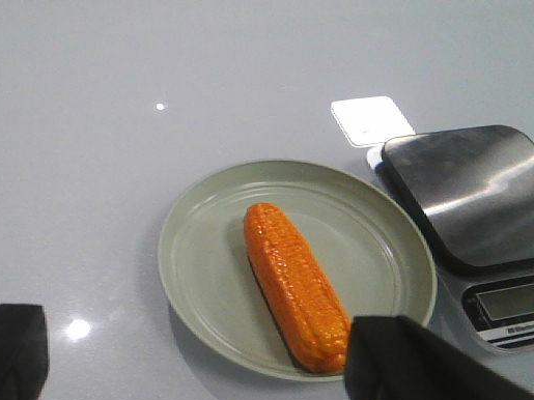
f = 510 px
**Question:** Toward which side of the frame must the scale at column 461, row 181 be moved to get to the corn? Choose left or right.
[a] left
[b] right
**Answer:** [a]

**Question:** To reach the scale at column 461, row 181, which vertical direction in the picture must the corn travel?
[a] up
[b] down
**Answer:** [a]

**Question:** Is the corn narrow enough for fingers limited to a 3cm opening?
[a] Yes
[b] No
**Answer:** [b]

